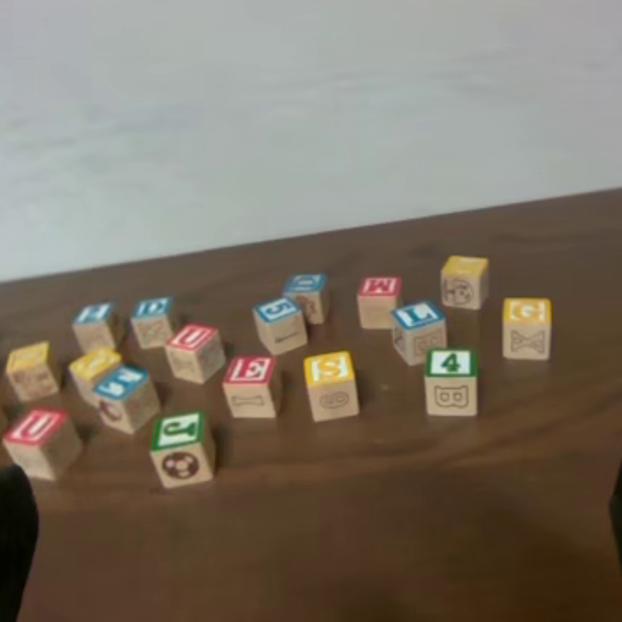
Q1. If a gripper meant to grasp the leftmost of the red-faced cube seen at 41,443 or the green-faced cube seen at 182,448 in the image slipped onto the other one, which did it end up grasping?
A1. the green-faced cube

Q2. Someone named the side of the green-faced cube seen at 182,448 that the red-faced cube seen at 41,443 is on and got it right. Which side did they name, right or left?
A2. left

